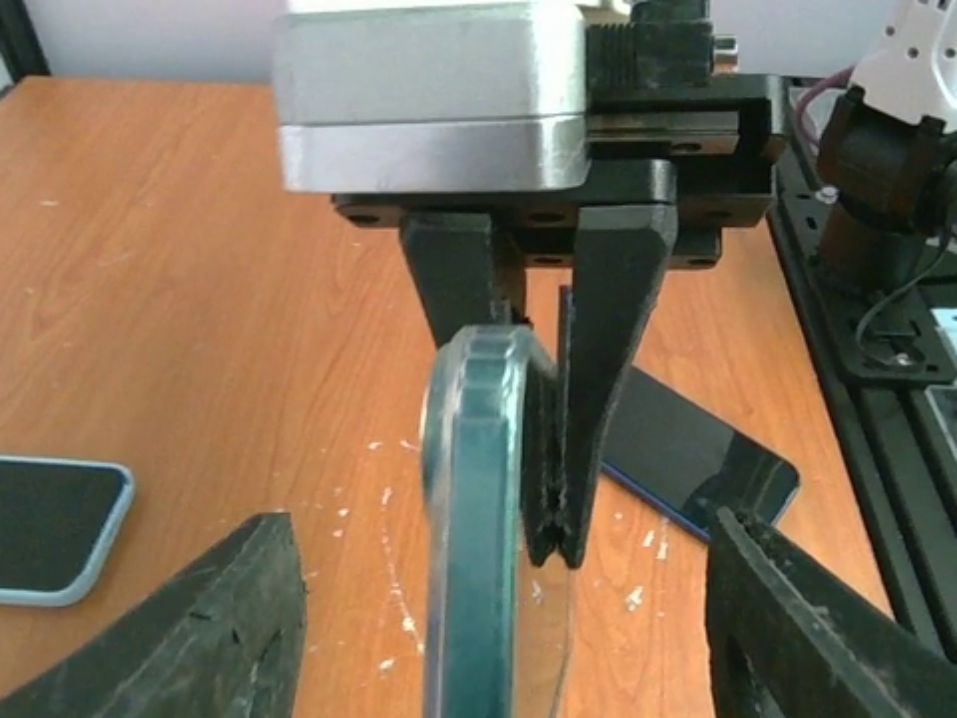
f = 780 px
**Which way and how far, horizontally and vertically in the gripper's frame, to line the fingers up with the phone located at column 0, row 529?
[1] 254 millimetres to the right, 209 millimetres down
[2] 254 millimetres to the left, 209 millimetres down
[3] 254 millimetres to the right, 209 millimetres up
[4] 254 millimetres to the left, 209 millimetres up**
2

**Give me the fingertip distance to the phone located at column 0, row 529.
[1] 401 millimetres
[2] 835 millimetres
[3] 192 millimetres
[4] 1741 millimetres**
1

